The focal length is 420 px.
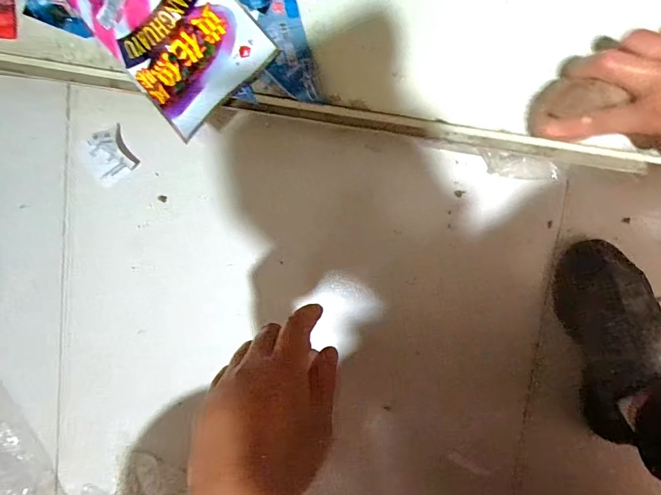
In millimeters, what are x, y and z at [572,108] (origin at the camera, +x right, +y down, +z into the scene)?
(193, -111, 333)

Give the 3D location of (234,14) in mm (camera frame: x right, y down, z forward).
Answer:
(-79, -191, 341)

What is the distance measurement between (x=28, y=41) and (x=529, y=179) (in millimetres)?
526

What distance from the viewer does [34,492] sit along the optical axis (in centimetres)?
54.6

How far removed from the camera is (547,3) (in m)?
0.355

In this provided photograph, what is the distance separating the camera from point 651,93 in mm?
298

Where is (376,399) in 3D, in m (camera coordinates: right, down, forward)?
(0.069, 0.229, 0.627)

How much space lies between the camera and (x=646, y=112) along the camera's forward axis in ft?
0.996

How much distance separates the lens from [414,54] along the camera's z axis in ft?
1.197

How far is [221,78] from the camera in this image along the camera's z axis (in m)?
0.351

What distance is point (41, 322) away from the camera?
0.628 m

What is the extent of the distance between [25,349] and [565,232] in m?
0.724

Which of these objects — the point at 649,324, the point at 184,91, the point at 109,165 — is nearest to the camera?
the point at 184,91

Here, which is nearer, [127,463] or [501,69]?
[501,69]

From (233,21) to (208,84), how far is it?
55 mm

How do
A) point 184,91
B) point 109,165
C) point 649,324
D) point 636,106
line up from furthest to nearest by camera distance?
point 109,165 > point 649,324 > point 184,91 > point 636,106

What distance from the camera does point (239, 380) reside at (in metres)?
0.243

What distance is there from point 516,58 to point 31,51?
17.07 inches

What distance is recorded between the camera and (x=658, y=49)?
29.9cm

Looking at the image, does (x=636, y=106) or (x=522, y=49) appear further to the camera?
(x=522, y=49)

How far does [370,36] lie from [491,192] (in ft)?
0.781

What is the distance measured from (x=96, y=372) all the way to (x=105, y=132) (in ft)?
1.020

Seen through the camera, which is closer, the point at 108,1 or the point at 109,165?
the point at 108,1
